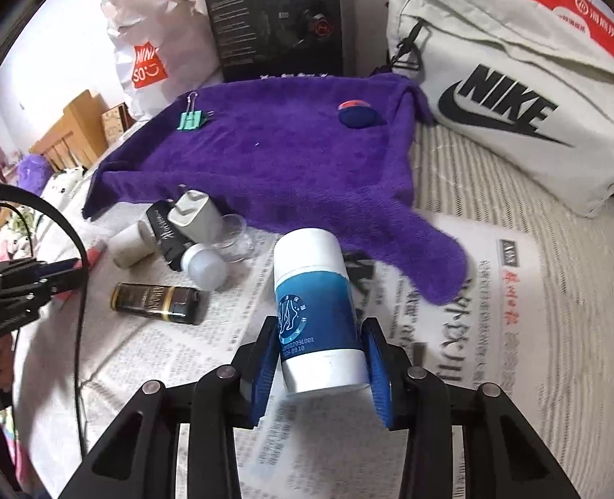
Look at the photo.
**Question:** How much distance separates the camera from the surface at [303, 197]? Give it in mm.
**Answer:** 135 millimetres

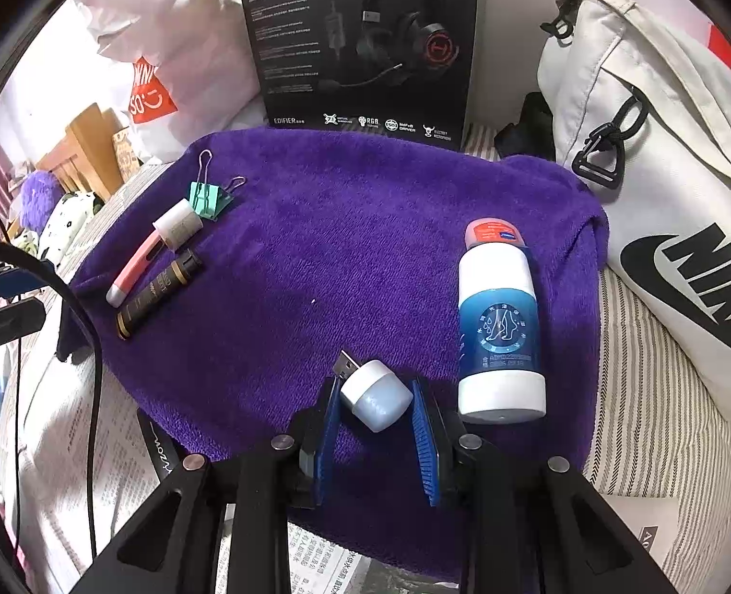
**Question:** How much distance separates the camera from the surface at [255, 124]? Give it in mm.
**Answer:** 283 millimetres

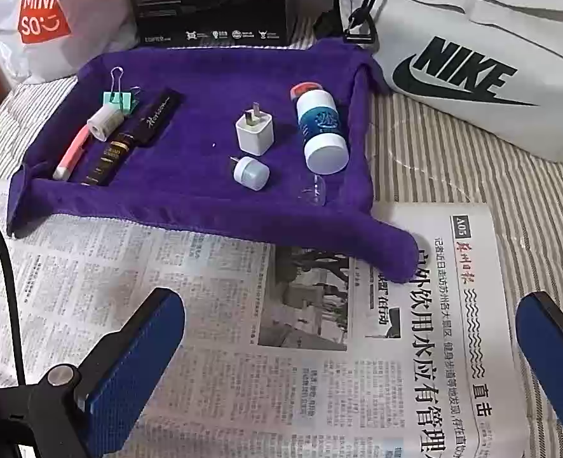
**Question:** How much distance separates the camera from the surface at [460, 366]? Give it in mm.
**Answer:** 232 millimetres

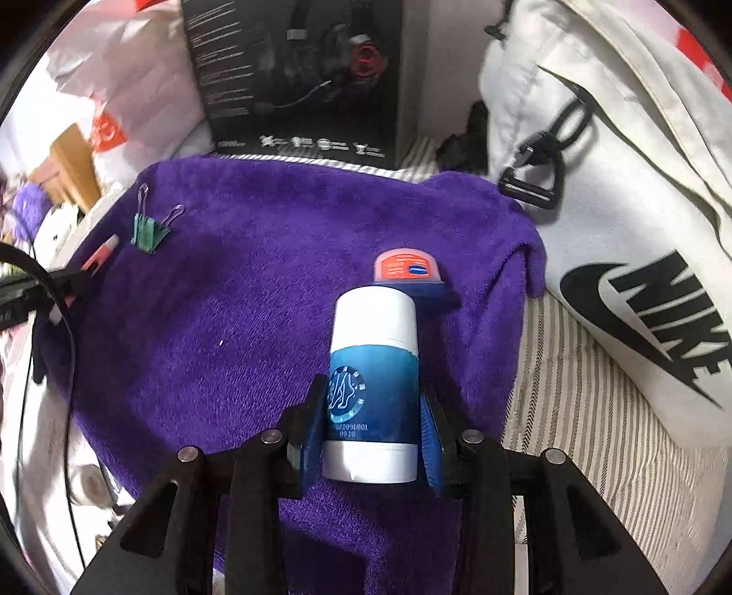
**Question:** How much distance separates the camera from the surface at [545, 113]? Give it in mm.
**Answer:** 86 millimetres

